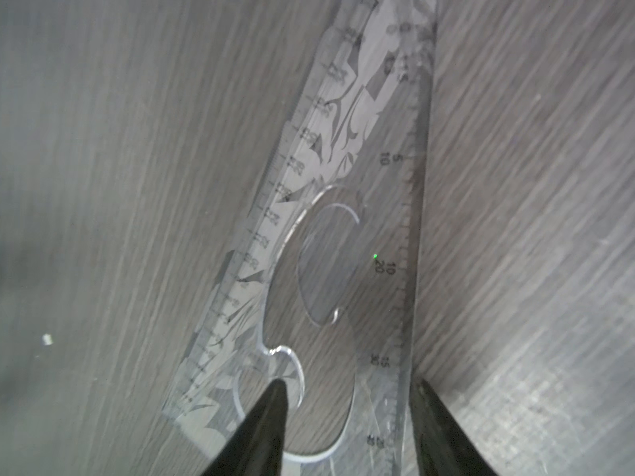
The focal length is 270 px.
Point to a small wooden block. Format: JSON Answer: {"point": null}
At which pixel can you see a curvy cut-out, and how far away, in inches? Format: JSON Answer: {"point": [331, 268], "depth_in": 4.0}
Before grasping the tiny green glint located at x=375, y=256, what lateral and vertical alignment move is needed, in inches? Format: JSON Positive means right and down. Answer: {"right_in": 0.2, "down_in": -1.6}
